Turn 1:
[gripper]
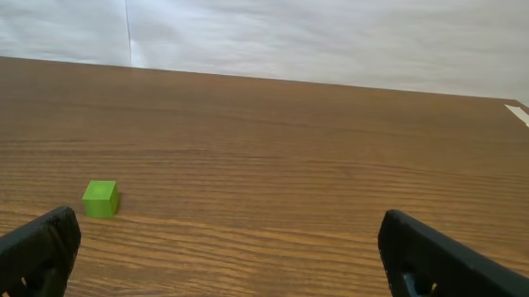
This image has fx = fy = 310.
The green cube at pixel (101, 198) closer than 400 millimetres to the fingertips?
Yes
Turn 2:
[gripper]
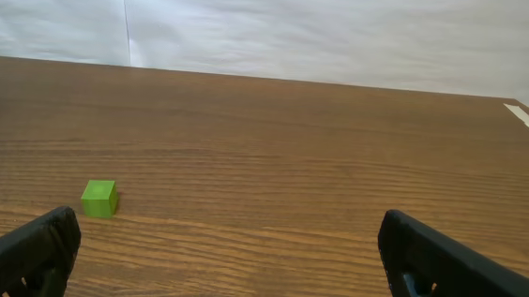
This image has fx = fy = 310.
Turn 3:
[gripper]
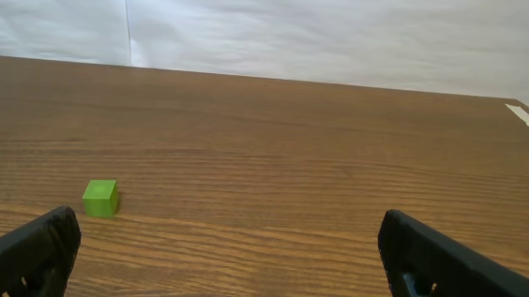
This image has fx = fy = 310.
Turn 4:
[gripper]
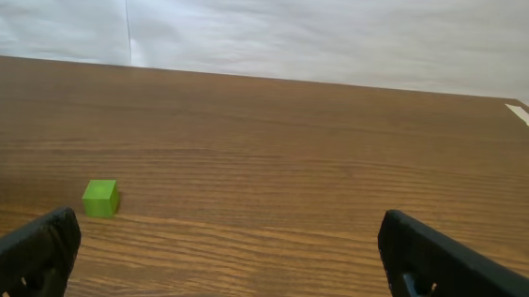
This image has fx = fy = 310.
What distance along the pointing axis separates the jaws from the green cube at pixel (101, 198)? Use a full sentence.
The forward offset of the green cube at pixel (101, 198) from the gripper's fingertips along the tool axis is 157 millimetres.
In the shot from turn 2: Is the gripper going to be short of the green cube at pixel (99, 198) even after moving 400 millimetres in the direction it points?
No
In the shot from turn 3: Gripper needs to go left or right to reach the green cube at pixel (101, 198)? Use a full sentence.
Relative to the end effector, the green cube at pixel (101, 198) falls on the left.
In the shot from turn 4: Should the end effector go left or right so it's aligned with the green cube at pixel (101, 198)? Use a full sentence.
Relative to the end effector, the green cube at pixel (101, 198) falls on the left.
